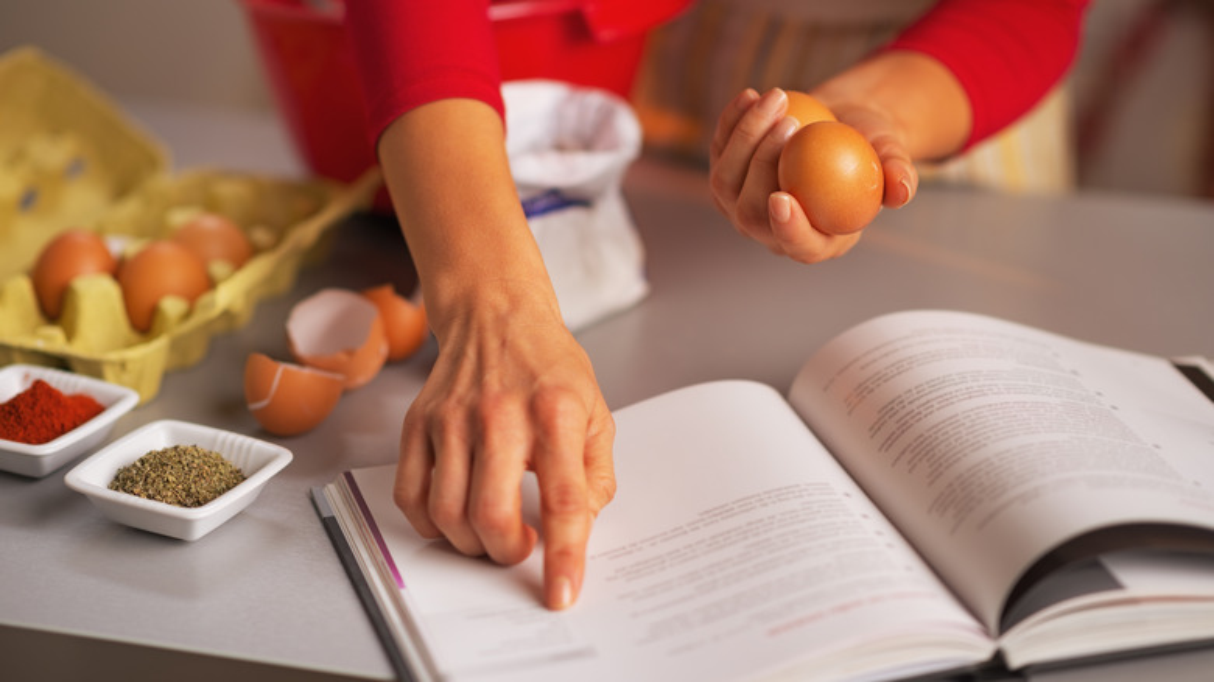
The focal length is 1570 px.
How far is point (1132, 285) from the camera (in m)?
0.906
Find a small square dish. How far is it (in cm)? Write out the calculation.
Location: (167, 513)
Edge pixels: (67, 486), (290, 461)
Span in the image = √((290 - 67)² + (486 - 461)²) = 224 px
True span ≈ 9.3 cm
Depth = focal length · true span / span in the image = 1570 · 9.3 / 224 = 65.2 cm
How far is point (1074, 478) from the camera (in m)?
0.617
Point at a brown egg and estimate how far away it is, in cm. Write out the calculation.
Location: (833, 176)
Edge pixels: (800, 128), (866, 224)
Span in the image = √((866 - 800)² + (224 - 128)²) = 116 px
True span ≈ 5.0 cm
Depth = focal length · true span / span in the image = 1570 · 5.0 / 116 = 67.7 cm
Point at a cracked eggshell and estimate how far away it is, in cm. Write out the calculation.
Location: (338, 335)
Edge pixels: (291, 309), (385, 362)
Span in the image = √((385 - 291)² + (362 - 309)²) = 108 px
True span ≈ 5.4 cm
Depth = focal length · true span / span in the image = 1570 · 5.4 / 108 = 78.5 cm
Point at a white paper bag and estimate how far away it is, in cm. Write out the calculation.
Location: (578, 193)
Edge pixels: (553, 81), (606, 315)
Span in the image = √((606 - 553)² + (315 - 81)²) = 240 px
True span ≈ 12.7 cm
Depth = focal length · true span / span in the image = 1570 · 12.7 / 240 = 83.1 cm
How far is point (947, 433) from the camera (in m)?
0.659
